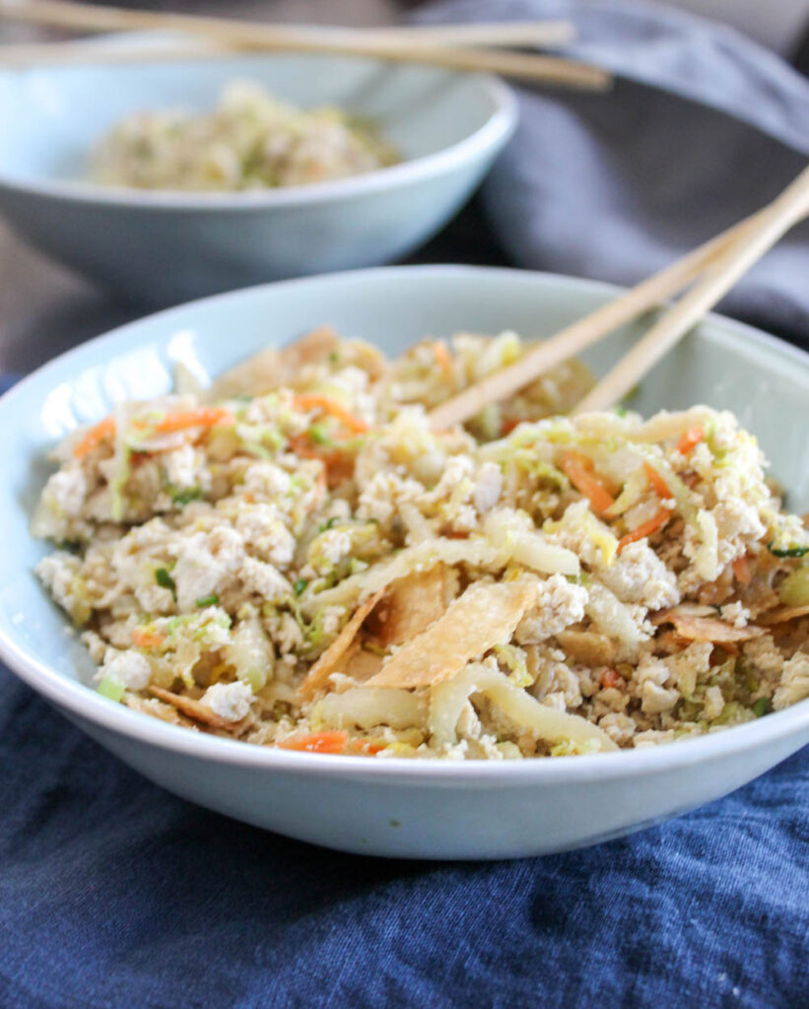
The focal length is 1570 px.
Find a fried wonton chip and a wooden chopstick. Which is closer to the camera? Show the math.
Fried wonton chip: at (459, 634), depth ≈ 33.0 cm
Wooden chopstick: at (584, 333), depth ≈ 42.2 cm
Depths: 33.0 < 42.2
Answer: fried wonton chip
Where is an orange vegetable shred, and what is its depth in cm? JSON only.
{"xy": [192, 419], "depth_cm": 39.5}
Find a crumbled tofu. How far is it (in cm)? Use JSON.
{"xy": [640, 577], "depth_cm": 34.4}
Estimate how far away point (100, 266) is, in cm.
50.7
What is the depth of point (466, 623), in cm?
33.2
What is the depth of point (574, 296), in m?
0.446
